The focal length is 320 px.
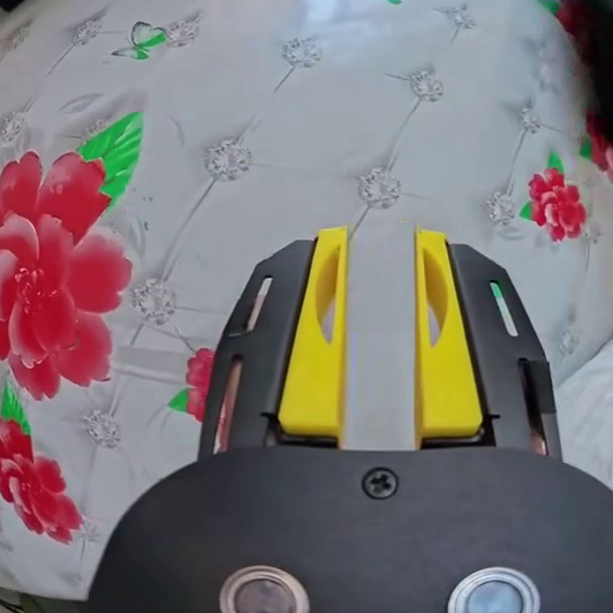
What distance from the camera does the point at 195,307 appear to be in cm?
23.6

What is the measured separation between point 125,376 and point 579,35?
67.1 centimetres

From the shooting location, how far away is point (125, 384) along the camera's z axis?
0.236 m

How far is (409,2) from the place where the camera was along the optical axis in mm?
230

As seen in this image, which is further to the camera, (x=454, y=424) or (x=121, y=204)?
(x=121, y=204)

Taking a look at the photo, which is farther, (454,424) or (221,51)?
(221,51)

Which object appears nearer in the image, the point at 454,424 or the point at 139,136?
the point at 454,424

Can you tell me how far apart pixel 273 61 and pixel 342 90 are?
0.224 ft

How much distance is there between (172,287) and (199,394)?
0.080 m

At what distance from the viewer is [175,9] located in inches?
8.76

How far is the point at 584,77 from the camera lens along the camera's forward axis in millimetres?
237

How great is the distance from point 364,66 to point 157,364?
0.301 metres

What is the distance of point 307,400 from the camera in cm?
7.3

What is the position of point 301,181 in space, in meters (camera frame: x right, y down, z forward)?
(-0.006, -0.094, 0.236)

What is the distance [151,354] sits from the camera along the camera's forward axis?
23.6 cm

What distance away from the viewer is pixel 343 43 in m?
0.231

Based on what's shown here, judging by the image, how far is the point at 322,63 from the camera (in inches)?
9.11

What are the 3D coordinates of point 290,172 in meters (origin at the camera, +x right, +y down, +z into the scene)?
(-0.015, -0.101, 0.235)

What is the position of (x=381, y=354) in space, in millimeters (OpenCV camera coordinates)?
(56, 37, 243)

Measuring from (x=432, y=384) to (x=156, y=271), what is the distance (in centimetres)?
21.9

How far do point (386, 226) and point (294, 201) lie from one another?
0.242 feet
